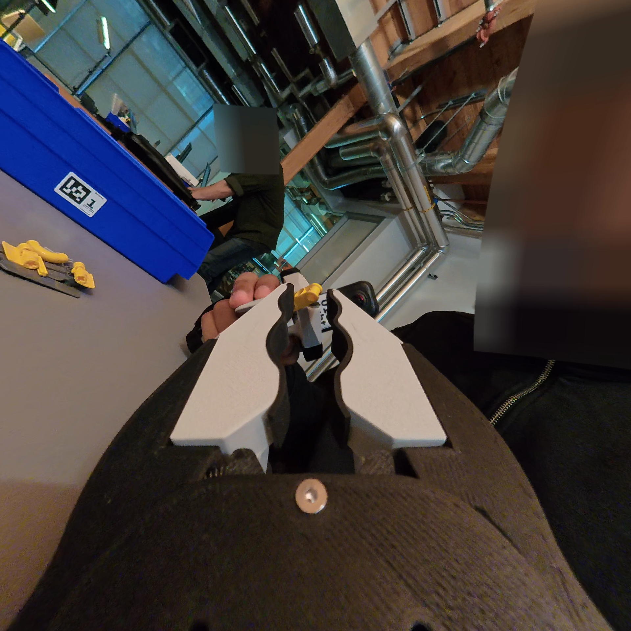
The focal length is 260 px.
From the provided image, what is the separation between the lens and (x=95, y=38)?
14.125 feet

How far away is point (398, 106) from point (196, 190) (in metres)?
2.407

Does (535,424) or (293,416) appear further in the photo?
(293,416)

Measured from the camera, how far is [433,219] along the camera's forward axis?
9.432 feet

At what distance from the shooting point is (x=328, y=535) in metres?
0.045

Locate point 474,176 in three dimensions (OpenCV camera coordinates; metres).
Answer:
(1.569, -1.377, 2.620)

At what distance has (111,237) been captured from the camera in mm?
341

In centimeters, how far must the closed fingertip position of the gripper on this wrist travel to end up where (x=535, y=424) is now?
25.0

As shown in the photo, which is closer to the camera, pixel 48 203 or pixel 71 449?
pixel 71 449

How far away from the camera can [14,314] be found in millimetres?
152

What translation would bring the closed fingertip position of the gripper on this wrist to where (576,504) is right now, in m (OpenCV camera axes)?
(0.190, 0.152, 0.040)

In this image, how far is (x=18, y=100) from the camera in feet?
0.870

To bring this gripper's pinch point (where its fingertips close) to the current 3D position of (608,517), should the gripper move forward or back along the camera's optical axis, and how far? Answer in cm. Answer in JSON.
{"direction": "forward", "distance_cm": 2.9}

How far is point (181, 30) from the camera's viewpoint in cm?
438.6

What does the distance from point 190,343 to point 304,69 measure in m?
4.557

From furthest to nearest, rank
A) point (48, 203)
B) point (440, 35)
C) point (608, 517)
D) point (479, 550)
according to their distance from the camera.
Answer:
point (440, 35) > point (48, 203) > point (608, 517) > point (479, 550)

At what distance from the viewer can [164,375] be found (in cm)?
21.4

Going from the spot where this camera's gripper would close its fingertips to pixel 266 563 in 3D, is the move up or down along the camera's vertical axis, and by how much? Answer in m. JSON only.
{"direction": "down", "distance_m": 0.054}

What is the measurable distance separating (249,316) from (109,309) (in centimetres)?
19.5

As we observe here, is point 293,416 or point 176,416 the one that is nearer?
point 176,416

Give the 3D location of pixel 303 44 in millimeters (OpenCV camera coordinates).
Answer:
(-141, -3260, 3189)

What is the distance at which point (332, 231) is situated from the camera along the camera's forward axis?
13.904 ft

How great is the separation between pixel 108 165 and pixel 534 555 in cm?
44.0

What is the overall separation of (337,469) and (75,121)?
0.465m

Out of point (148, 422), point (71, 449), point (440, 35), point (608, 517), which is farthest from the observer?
point (440, 35)

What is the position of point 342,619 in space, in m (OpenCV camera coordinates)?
(0.004, 0.043, 0.037)

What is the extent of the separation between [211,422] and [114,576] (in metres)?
0.030
